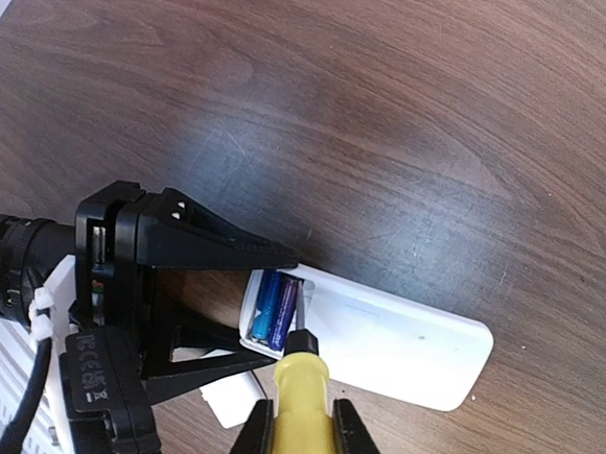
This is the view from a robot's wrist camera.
How far apart are point (559, 213) and point (545, 62) in real space, point to point? Roughly is fine. Tell me briefly.

~11 centimeters

Guess how far point (347, 310) is from the lens. Roughly is fine. Tell me briefly.

Approximately 17 centimeters.

Point (45, 117) or point (559, 213), which one's closer? Tell me briefly.

Going with point (559, 213).

i need the depth for point (457, 336)
Roughly is fine. Tell me briefly.

Roughly 16 centimeters from the viewpoint.

How far is point (457, 336) to point (98, 195)? Roughly is fine. Tell me briefly.

That's roughly 18 centimeters.

Estimate the camera's range to point (592, 150). Roughly is fine. Tell me briefly.

Somewhere near 18 centimeters.

the depth at point (545, 62)? Roughly is fine. Tell me briefly.

It's roughly 19 centimeters from the lens.

Find the depth of point (98, 195). Roughly is fine. Tell me briefly.

14 centimeters from the camera.

